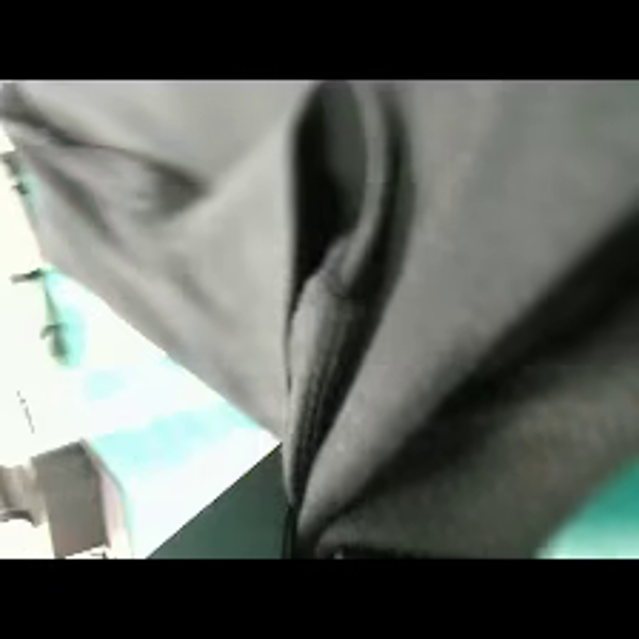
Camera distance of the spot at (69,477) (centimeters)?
Roughly 82.0 cm from the viewpoint.
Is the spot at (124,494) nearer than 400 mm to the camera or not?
nope
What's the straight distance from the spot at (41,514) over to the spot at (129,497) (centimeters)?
It's about 15.4 cm.
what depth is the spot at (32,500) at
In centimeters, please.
It's roughly 83.4 cm from the lens.
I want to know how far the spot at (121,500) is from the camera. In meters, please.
0.782 m, roughly.
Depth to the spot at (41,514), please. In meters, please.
Estimated at 0.829 m.
